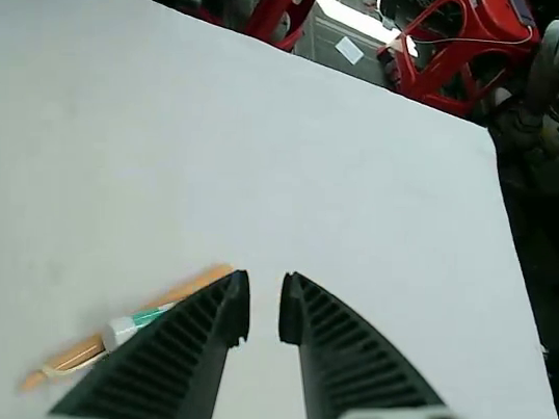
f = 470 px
farther object (the point at (127, 416) | the point at (208, 374)) ... The point at (208, 374)
the point at (224, 392) camera depth ... 29.0 cm
the point at (262, 294) distance from the point at (506, 321) ... 24.1 cm
distance from camera to the point at (100, 271) ... 28.9 cm
the point at (100, 271) to the point at (208, 374) dist ... 21.0 cm
the point at (381, 231) camera distance ... 40.4 cm
the point at (506, 321) range from camera ... 42.2 cm
